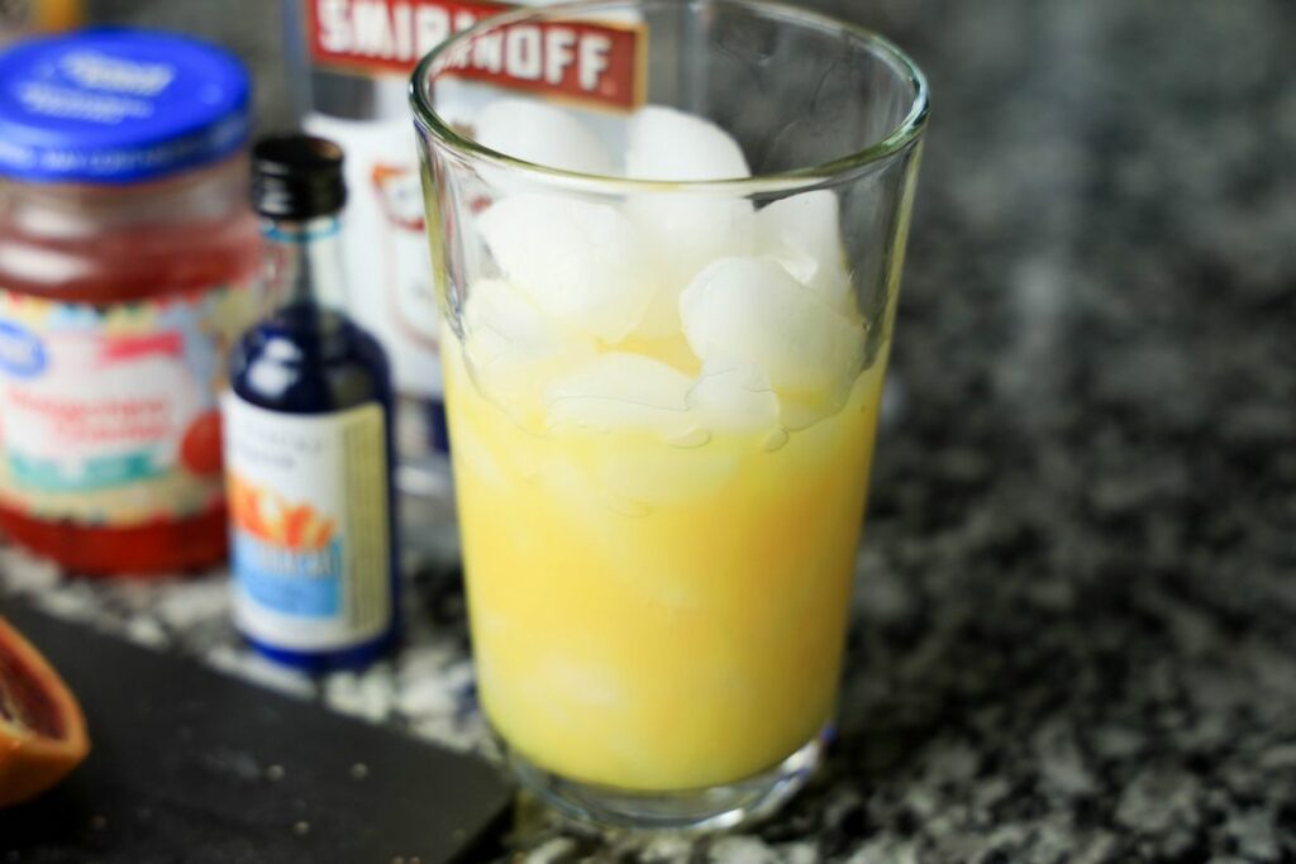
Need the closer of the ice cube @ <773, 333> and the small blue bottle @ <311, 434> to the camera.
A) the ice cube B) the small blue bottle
A)
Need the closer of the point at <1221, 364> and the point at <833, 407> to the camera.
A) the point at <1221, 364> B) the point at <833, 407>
B)
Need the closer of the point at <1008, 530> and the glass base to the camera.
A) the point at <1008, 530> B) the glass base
B)
